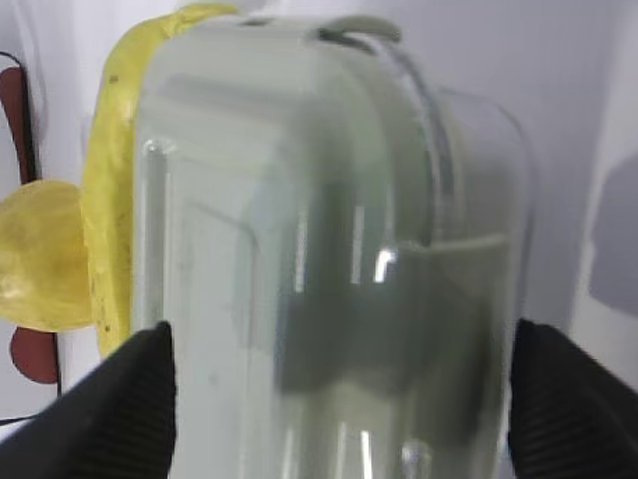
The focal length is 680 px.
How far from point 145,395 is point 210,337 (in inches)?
1.49

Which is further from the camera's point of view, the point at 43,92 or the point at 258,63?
the point at 43,92

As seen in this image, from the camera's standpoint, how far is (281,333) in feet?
0.388

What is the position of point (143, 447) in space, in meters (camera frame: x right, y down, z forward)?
(-0.027, 0.032, 0.108)

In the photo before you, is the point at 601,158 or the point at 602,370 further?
the point at 601,158

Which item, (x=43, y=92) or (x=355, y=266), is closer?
(x=355, y=266)

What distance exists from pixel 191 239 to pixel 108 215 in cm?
12.1

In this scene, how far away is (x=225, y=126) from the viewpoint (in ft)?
0.427

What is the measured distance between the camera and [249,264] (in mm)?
128

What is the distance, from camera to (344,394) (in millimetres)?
115

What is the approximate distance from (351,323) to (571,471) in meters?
0.039

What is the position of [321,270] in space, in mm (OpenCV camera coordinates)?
(0, 5, 111)

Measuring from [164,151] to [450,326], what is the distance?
7.9 centimetres

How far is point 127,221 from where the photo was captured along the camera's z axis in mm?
259

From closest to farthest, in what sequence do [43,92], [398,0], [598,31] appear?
[598,31] < [398,0] < [43,92]

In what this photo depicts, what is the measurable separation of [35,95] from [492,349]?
1.316ft

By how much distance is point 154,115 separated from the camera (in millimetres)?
156

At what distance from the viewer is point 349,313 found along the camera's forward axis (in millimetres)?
111

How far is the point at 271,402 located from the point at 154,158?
0.215 feet

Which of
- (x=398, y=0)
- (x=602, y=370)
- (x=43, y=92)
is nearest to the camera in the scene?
(x=602, y=370)

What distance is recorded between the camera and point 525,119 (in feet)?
0.485

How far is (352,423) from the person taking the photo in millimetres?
115

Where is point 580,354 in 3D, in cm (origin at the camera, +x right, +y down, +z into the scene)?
(4.0, 1.7, 10.3)
